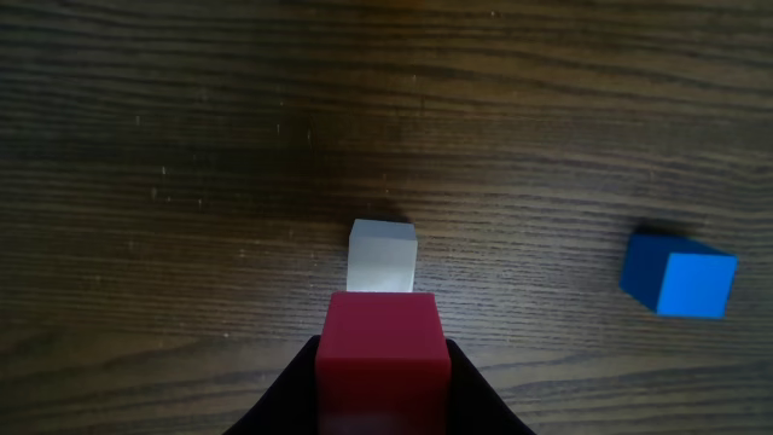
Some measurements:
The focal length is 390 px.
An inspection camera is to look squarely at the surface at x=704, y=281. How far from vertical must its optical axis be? 4 degrees
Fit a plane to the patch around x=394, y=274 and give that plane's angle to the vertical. 82 degrees
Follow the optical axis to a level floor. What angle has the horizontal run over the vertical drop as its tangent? 13 degrees
